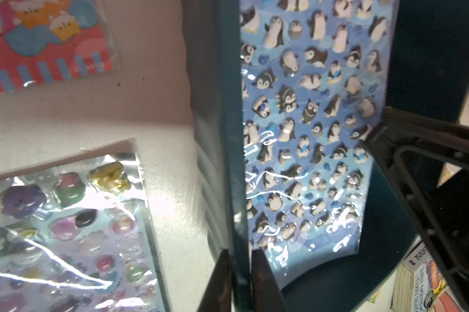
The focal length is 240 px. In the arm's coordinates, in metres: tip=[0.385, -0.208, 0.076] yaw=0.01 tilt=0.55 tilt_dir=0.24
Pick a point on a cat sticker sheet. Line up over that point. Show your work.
Cat sticker sheet: at (1, 27)
Where the gripper would land: (189, 188)
Gap right in the image ≈ -0.063 m
Gap up in the image ≈ 0.084 m
Image right, in the arm's axes = (cos(yaw), sin(yaw)) = (cos(0.01), sin(0.01)) = (1.000, 0.010)
Image up, in the arm's axes = (-sin(yaw), cos(yaw)) = (-0.010, 1.000)
Move = gap right * image right + gap up * image up = -0.063 * (1.000, 0.010) + 0.084 * (-0.010, 1.000) = (-0.064, 0.083) m
Target = tip + move = (0.385, -0.208) + (-0.064, 0.083) = (0.321, -0.125) m
Distance to move = sqrt((-0.064)^2 + 0.083^2) = 0.105 m
Lined up before the move (within 0.02 m)? 0.105 >= 0.02, so no
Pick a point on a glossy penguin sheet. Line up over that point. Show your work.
Glossy penguin sheet: at (27, 264)
Where the gripper would land: (189, 188)
Gap right in the image ≈ -0.079 m
Gap up in the image ≈ -0.013 m
Image right, in the arm's axes = (cos(yaw), sin(yaw)) = (cos(0.01), sin(0.01)) = (1.000, 0.010)
Image up, in the arm's axes = (-sin(yaw), cos(yaw)) = (-0.010, 1.000)
Move = gap right * image right + gap up * image up = -0.079 * (1.000, 0.010) + (-0.013) * (-0.010, 1.000) = (-0.079, -0.014) m
Target = tip + move = (0.385, -0.208) + (-0.079, -0.014) = (0.306, -0.222) m
Distance to move = sqrt((-0.079)^2 + (-0.014)^2) = 0.080 m
Lined up before the move (within 0.02 m)? 0.080 >= 0.02, so no
